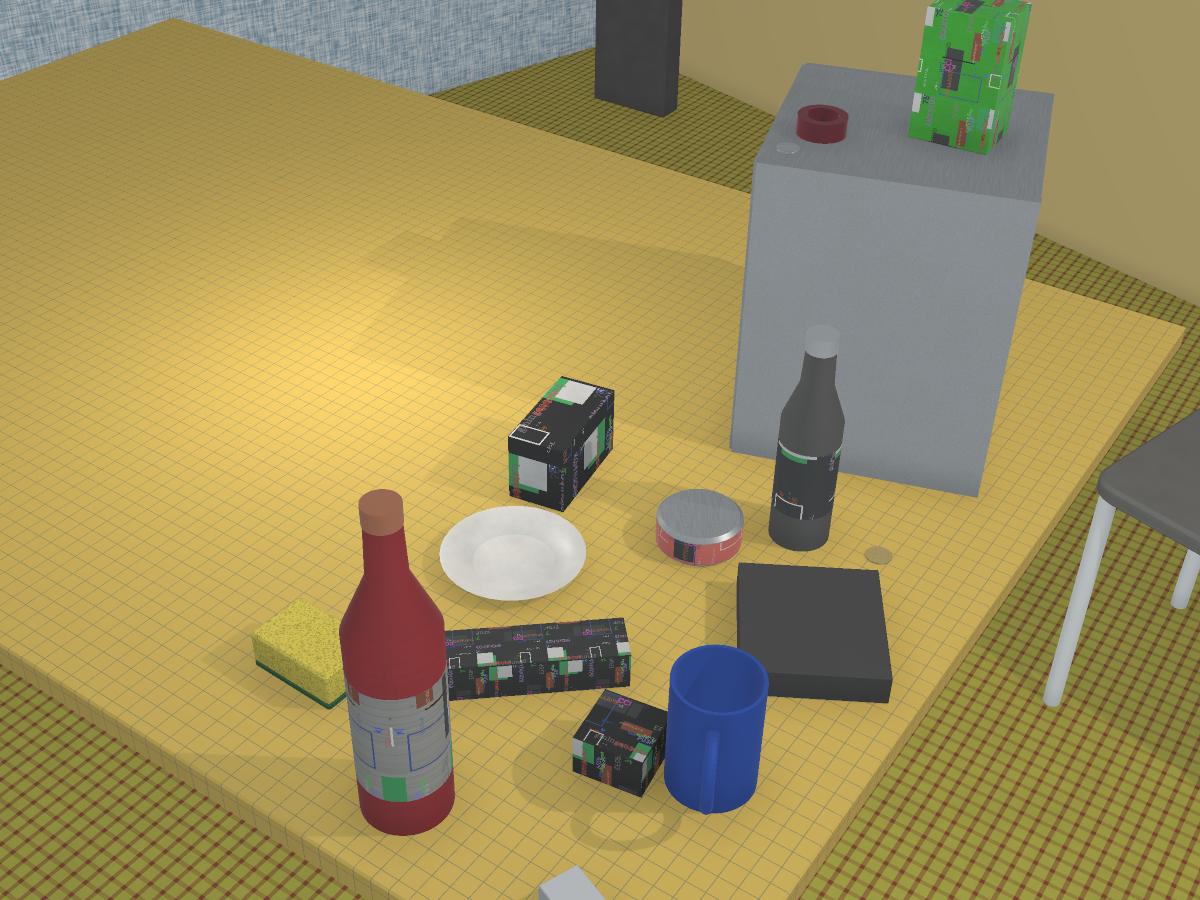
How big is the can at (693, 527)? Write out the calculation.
Actual size ≈ 8.2 cm
Opposite edges: (656, 527), (742, 527)
Size in the image = 742 - 656 = 86 px
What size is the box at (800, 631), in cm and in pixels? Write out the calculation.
Actual size ≈ 13.1 cm
Opposite edges: (737, 628), (886, 637)
Size in the image = √((886 - 737)² + (637 - 628)²) = 149 px
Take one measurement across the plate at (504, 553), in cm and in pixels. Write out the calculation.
Actual size ≈ 13.8 cm
Opposite edges: (440, 553), (585, 553)
Size in the image = 585 - 440 = 145 px
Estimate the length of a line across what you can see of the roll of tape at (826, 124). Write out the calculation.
Actual size ≈ 4.8 cm
Opposite edges: (796, 124), (847, 124)
Size in the image = 847 - 796 = 51 px
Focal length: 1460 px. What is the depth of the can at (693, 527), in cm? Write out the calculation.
Depth = focal length × actual size / size in the image = 1460 × 8.2 / 86 = 139.2 cm
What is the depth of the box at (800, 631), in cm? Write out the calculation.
Depth = focal length × actual size / size in the image = 1460 × 13.1 / 149 = 128.4 cm
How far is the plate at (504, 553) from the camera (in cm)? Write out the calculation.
Depth = focal length × actual size / size in the image = 1460 × 13.8 / 145 = 139.0 cm
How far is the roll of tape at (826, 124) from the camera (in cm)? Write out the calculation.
Depth = focal length × actual size / size in the image = 1460 × 4.8 / 51 = 137.4 cm
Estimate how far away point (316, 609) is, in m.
1.287
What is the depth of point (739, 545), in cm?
141.4
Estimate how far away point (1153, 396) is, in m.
3.171
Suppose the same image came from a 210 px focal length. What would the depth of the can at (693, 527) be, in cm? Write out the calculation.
Depth = focal length × actual size / size in the image = 210 × 8.2 / 86 = 20.0 cm
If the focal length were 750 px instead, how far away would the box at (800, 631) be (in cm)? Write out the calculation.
Depth = focal length × actual size / size in the image = 750 × 13.1 / 149 = 65.9 cm
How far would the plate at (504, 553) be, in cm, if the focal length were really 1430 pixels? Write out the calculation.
Depth = focal length × actual size / size in the image = 1430 × 13.8 / 145 = 136.1 cm
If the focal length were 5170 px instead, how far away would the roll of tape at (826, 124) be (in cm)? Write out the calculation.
Depth = focal length × actual size / size in the image = 5170 × 4.8 / 51 = 486.6 cm
